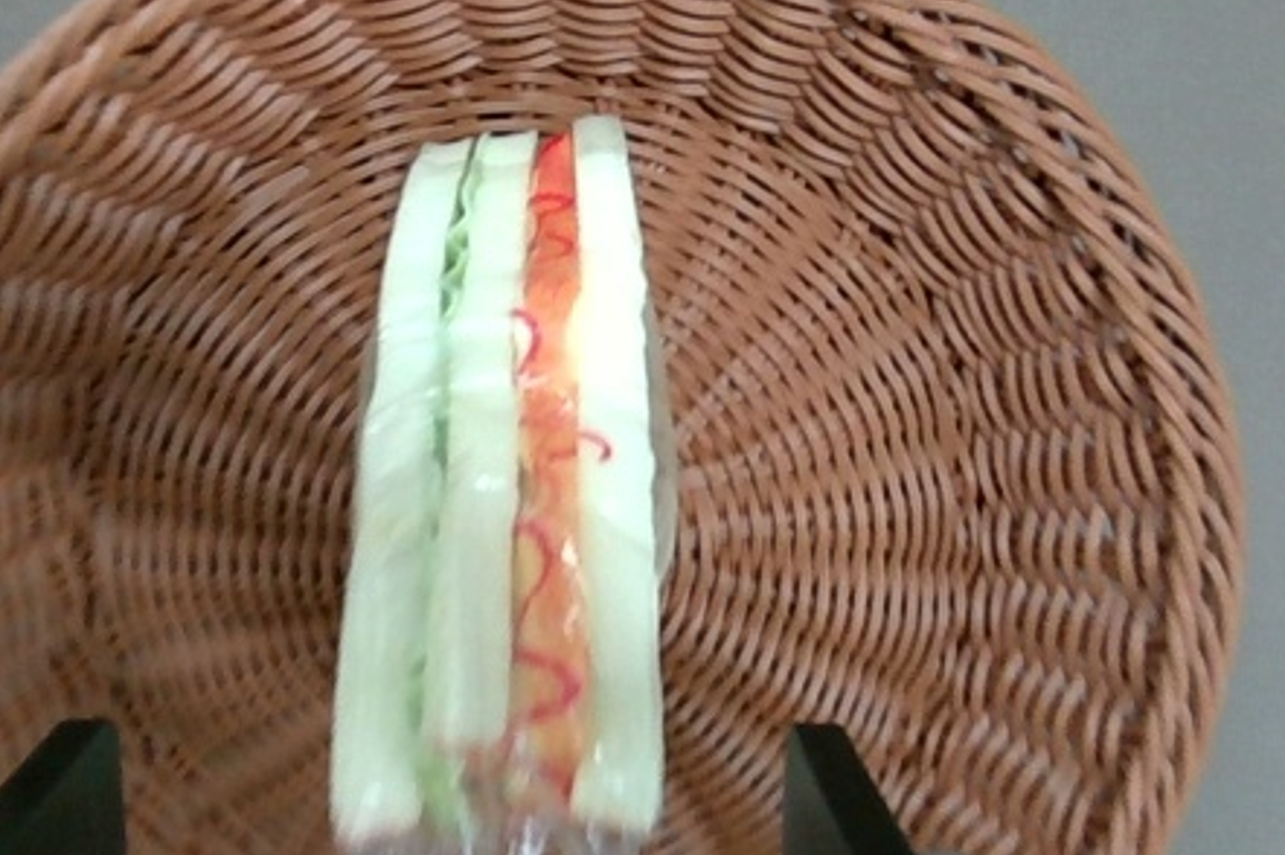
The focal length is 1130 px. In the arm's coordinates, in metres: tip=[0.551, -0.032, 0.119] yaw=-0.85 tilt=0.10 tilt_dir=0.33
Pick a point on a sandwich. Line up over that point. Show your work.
Sandwich: at (501, 510)
Going straight down, the gripper lands at: (462, 739)
Error right in the image ≈ 0.006 m
Error up in the image ≈ 0.031 m
Image right, in the arm's axes = (cos(yaw), sin(yaw)) = (cos(-0.85), sin(-0.85)) = (0.660, -0.751)
Image up, in the arm's axes = (-sin(yaw), cos(yaw)) = (0.751, 0.660)
Move = error right × image right + error up × image up = 0.006 × (0.660, -0.751) + 0.031 × (0.751, 0.660) = (0.027, 0.016) m
New position = tip + move = (0.551, -0.032) + (0.027, 0.016) = (0.578, -0.016) m
Length of the move = √(0.027² + 0.016²) = 0.031 m
Lined up to begin with (within 0.02 m)? 0.031 ≥ 0.02, so no
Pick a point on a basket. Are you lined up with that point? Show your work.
Basket: at (972, 420)
Going straight down, the gripper lands at: (462, 739)
Error right in the image ≈ 0.118 m
Error up in the image ≈ 0.032 m
Image right, in the arm's axes = (cos(yaw), sin(yaw)) = (cos(-0.85), sin(-0.85)) = (0.660, -0.751)
Image up, in the arm's axes = (-sin(yaw), cos(yaw)) = (0.751, 0.660)
Move = error right × image right + error up × image up = 0.118 × (0.660, -0.751) + 0.032 × (0.751, 0.660) = (0.102, -0.067) m
New position = tip + move = (0.551, -0.032) + (0.102, -0.067) = (0.653, -0.099) m
Length of the move = √(0.102² + (-0.067)²) = 0.122 m
Lined up (within 0.02 m)? 0.122 ≥ 0.02, so no
